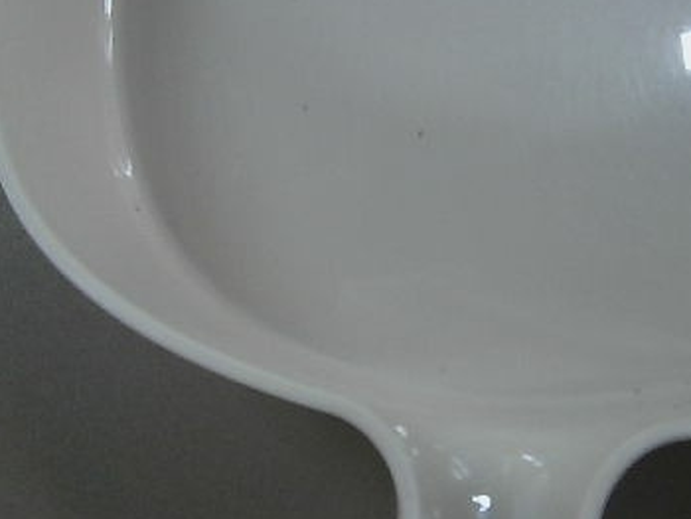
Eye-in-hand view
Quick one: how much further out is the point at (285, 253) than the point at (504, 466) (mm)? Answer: ~55 millimetres.
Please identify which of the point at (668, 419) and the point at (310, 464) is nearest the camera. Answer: The point at (668, 419).
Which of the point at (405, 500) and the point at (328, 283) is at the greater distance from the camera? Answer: The point at (328, 283).
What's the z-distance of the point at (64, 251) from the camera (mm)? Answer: ~180 millimetres.
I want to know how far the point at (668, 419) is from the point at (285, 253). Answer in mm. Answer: ~96 millimetres.
